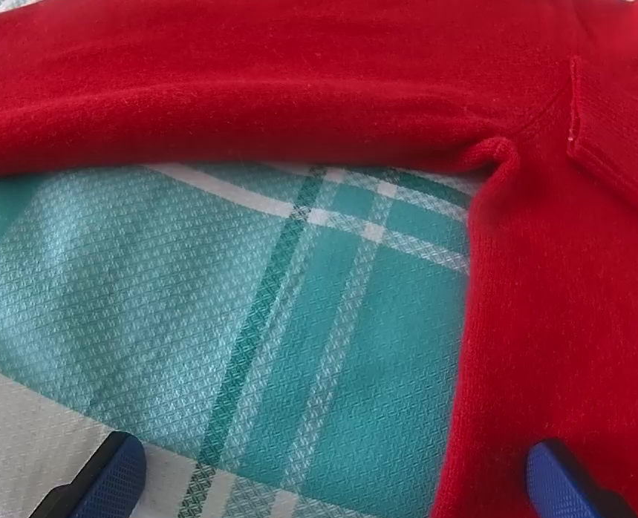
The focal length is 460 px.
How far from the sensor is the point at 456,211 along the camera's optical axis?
13.5cm

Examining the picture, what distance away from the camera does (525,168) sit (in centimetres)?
13.6

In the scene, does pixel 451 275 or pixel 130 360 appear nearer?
pixel 130 360

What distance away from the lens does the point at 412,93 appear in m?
0.137

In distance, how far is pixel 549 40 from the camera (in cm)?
17.3

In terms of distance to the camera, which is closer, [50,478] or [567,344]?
[50,478]

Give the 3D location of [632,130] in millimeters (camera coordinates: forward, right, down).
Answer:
(157, 131, -59)

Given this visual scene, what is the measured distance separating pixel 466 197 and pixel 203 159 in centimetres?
8.0

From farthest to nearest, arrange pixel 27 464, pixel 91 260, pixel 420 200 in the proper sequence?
1. pixel 420 200
2. pixel 91 260
3. pixel 27 464

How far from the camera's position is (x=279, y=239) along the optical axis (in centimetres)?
12.2

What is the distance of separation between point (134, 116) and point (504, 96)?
0.124 meters

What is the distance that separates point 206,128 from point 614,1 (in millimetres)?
266

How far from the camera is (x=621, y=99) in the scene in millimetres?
166

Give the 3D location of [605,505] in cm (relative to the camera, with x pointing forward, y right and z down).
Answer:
(6.8, 5.7, 4.7)

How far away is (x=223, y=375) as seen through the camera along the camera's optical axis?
104 mm

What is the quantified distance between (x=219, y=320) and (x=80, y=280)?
3.8 cm

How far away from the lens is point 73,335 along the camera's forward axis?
10.0 centimetres
